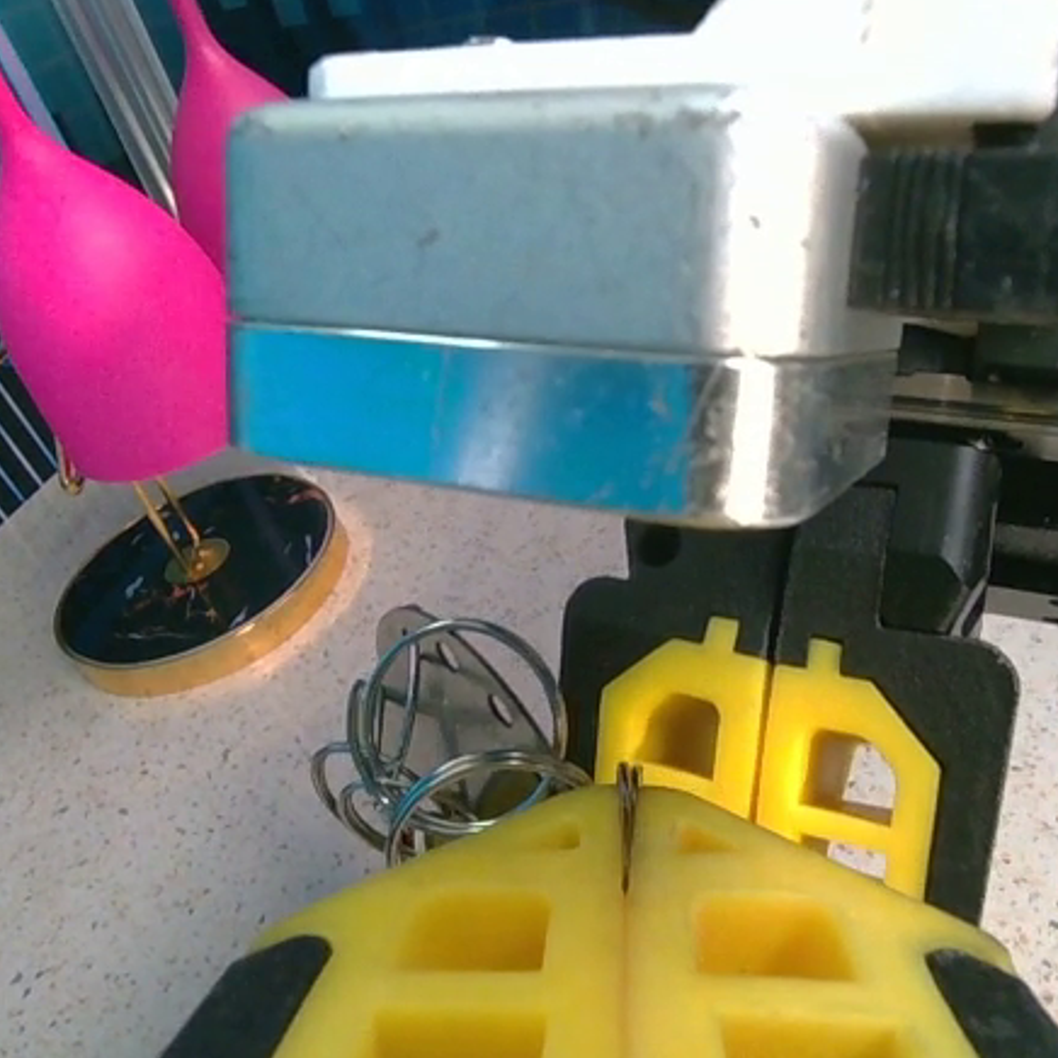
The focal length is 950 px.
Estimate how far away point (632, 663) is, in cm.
11.4
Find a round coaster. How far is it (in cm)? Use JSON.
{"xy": [146, 632], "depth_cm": 47.2}
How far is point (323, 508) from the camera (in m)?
0.526
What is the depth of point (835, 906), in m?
0.069
